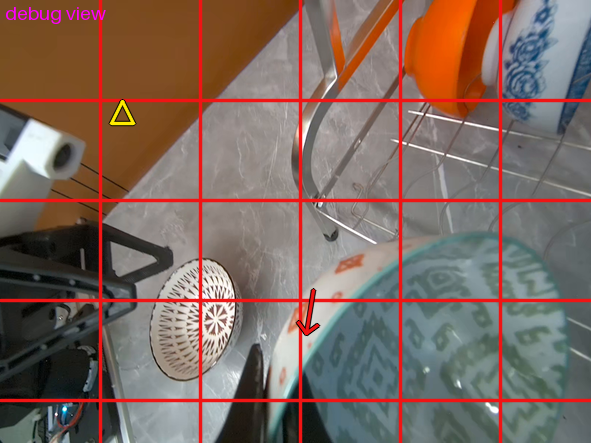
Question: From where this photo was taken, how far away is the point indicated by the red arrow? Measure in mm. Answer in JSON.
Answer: {"value_mm": 65}

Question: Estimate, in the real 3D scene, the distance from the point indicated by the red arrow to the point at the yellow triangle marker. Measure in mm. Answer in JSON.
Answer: {"value_mm": 564}

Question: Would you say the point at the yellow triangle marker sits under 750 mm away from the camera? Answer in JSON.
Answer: {"value": true}

